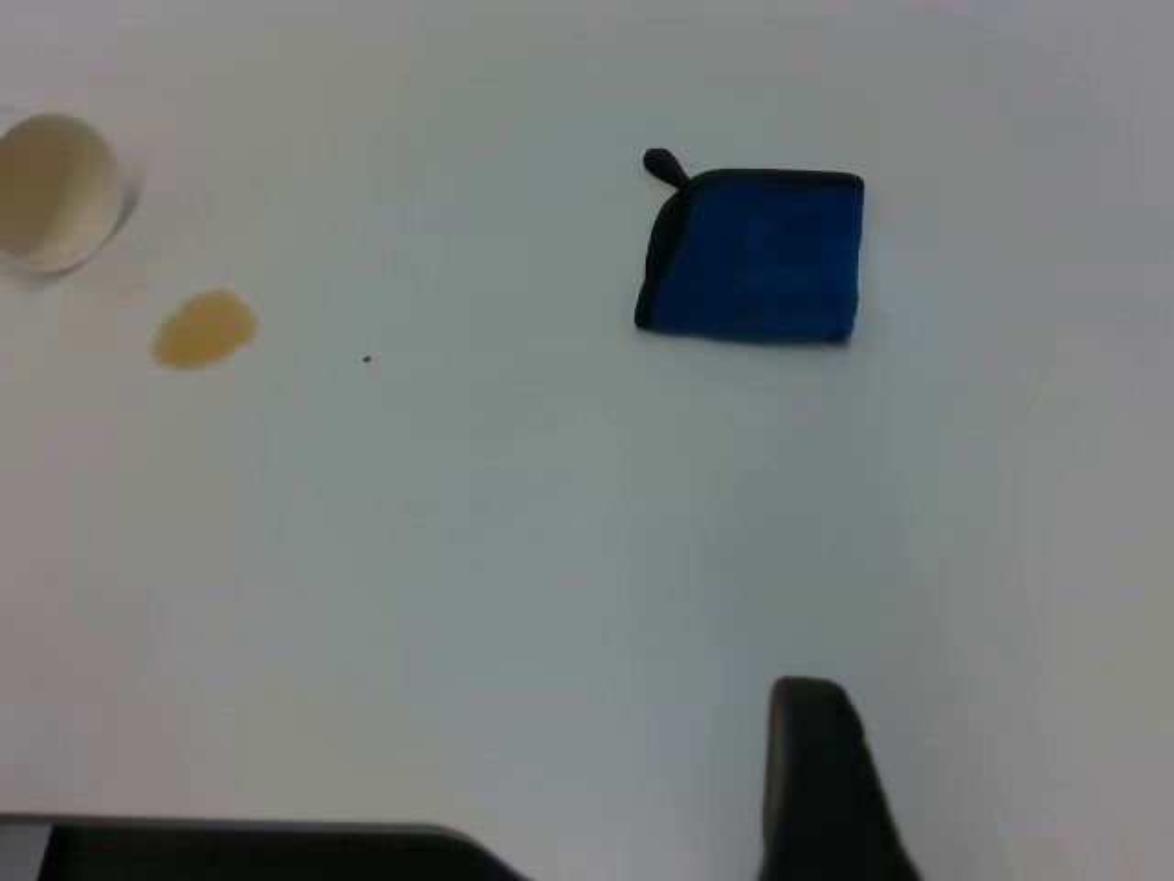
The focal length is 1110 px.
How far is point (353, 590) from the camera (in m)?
0.53
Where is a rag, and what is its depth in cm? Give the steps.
Location: (756, 252)
Endpoints: (649, 242), (858, 257)
Span in the image = sqrt((858 - 649)^2 + (257 - 242)^2) = 210 px
Physical span: about 11.2 cm
Distance = focal length * physical span / span in the image = 1110 * 11.2 / 210 = 59.2 cm
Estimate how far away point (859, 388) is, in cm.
56.8
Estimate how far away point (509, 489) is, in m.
0.55
